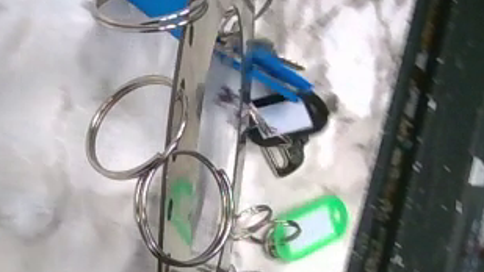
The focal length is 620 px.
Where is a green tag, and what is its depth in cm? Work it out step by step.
Location: (323, 219)
Opposite edges: (299, 207), (317, 250)
Span in pixels = √((317 - 299)² + (250 - 207)²) = 47 px
True span ≈ 2.3 cm
Distance = focal length · true span / span in pixels = 620 · 2.3 / 47 = 30.3 cm
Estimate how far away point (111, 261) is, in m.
0.241
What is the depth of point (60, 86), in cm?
22.8
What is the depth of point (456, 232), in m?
0.349
